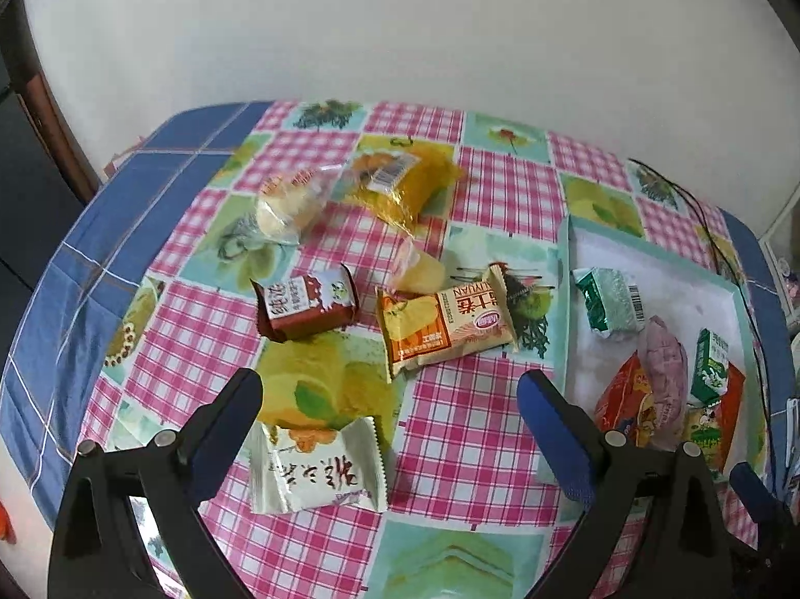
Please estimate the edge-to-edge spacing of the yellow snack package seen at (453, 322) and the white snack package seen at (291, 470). 2.8 centimetres
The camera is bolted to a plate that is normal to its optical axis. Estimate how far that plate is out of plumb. 61 deg
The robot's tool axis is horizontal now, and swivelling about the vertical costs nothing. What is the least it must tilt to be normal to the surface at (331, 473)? 86 deg
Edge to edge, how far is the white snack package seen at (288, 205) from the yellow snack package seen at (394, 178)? 1.4 centimetres
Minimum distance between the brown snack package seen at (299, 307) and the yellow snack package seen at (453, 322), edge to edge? 1.5 centimetres
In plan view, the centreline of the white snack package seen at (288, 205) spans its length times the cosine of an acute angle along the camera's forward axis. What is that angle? 22 deg
